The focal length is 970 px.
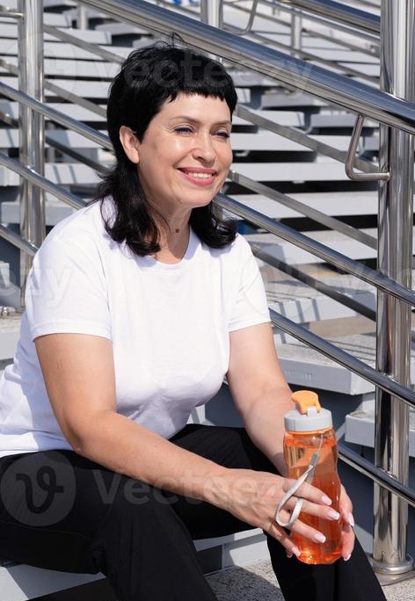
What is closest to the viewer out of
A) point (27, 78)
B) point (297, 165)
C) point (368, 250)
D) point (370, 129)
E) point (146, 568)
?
point (146, 568)

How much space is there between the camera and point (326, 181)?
3.71 meters

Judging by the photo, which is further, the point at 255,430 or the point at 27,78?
the point at 27,78

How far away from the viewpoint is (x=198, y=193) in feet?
4.90

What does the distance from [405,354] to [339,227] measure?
55cm

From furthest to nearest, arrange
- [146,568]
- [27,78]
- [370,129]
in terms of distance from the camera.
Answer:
[370,129] > [27,78] > [146,568]

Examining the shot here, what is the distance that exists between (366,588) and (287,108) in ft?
10.8

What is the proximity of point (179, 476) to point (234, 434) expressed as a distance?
12.0 inches

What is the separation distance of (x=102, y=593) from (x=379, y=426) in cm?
60

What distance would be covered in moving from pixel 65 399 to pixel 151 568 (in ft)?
0.87

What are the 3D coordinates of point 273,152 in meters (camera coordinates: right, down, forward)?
(0.27, -0.59, 3.90)

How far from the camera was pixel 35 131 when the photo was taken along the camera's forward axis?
7.17ft

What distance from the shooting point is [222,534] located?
60.1 inches

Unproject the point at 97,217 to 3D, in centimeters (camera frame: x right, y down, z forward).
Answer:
(-17, -13, 151)

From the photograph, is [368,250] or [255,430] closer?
[255,430]

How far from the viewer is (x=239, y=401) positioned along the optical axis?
1.59 metres

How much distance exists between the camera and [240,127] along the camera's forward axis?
4.00 m

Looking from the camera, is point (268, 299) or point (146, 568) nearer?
point (146, 568)

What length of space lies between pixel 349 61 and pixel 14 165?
367 cm

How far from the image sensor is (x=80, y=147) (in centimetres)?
340

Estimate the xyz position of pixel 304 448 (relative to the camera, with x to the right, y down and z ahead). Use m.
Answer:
(0.12, 0.19, 1.23)

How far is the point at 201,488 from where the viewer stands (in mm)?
1280

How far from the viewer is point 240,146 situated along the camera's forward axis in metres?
3.55
